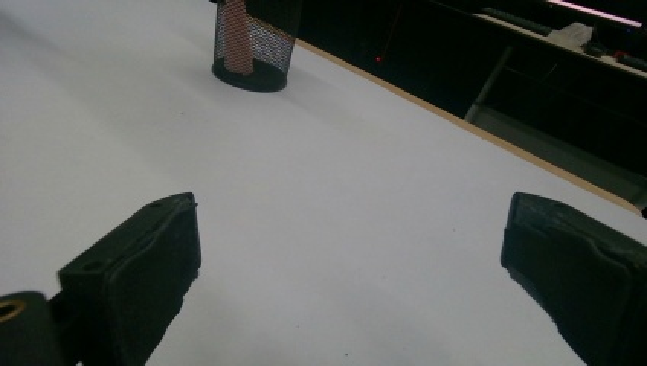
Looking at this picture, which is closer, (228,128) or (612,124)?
(228,128)

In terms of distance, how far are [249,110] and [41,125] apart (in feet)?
0.498

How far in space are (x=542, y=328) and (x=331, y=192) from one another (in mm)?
152

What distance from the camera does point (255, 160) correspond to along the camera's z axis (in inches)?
9.78

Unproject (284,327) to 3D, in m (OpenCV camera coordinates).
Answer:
(-0.017, 0.066, 0.151)

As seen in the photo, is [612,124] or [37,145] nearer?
[37,145]

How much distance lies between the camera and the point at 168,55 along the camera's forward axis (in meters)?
0.363

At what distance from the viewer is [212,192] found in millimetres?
209

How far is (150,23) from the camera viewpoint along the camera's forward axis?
428 millimetres

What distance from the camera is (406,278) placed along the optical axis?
0.636 ft

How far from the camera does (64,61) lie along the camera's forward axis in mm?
293

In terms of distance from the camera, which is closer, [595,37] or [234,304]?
[234,304]

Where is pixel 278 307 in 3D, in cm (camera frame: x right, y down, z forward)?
(-2.1, 5.9, 15.8)

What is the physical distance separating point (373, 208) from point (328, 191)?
34 millimetres

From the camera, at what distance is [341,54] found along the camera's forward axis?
65.86 inches

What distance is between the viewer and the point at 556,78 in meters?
1.471

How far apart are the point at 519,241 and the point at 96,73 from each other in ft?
1.120
